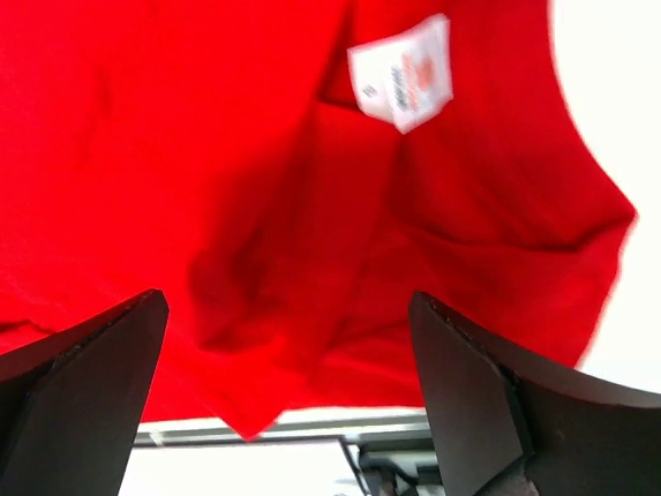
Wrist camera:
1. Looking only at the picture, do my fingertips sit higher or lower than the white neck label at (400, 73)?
lower
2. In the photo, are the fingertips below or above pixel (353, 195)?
below
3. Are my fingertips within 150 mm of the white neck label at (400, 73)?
yep
